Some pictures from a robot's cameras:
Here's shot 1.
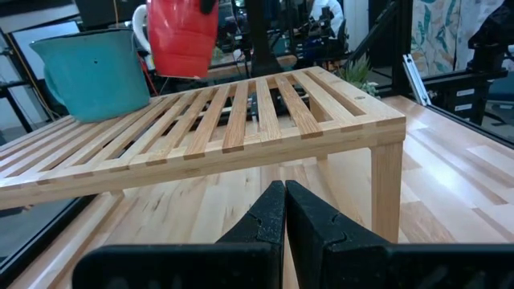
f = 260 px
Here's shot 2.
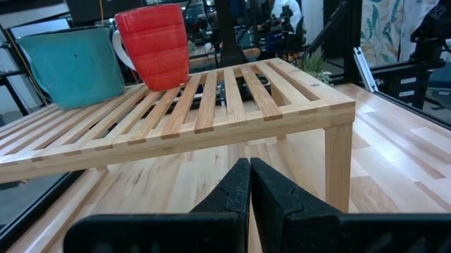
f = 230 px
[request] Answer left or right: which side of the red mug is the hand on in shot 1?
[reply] Right
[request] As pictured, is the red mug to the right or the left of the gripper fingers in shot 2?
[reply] Left
